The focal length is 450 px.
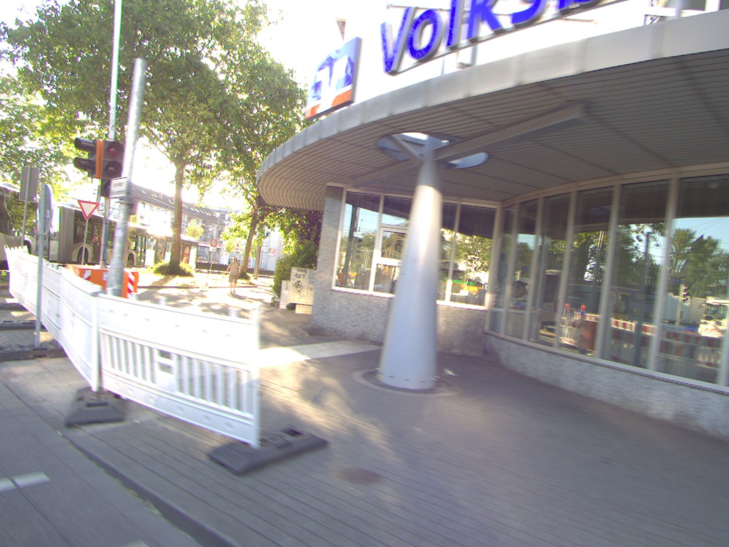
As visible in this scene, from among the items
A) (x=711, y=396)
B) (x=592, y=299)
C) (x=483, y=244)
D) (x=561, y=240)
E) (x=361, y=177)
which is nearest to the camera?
(x=711, y=396)

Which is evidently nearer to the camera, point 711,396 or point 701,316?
point 711,396

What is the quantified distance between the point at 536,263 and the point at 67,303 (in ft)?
21.8

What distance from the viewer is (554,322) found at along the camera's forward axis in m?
7.29

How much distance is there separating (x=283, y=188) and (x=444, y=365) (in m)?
5.59

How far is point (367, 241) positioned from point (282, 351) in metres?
2.94

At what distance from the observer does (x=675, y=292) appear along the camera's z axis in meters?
5.59

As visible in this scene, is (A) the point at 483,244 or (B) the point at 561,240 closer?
(B) the point at 561,240

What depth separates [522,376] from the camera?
7214 millimetres

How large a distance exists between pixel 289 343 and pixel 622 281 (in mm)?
5620

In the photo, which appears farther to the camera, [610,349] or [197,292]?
[197,292]

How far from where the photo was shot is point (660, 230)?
586cm

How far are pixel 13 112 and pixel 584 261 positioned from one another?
2166 inches

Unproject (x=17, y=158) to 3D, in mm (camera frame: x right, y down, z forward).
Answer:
(-31868, -10138, 43468)

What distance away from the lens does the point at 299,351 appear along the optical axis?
7.71 m

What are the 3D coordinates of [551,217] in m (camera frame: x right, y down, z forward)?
(3.23, -0.94, 7.60)

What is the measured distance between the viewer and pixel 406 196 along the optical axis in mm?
9061

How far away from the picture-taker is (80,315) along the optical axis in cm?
488

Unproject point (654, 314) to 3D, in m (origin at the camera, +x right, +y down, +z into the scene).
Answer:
(3.86, 0.52, 5.77)

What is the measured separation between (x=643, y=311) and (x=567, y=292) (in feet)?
3.45

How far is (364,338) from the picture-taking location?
914 centimetres

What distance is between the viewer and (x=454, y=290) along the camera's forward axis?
911cm

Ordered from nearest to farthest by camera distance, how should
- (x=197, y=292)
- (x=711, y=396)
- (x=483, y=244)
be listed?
(x=711, y=396) < (x=483, y=244) < (x=197, y=292)
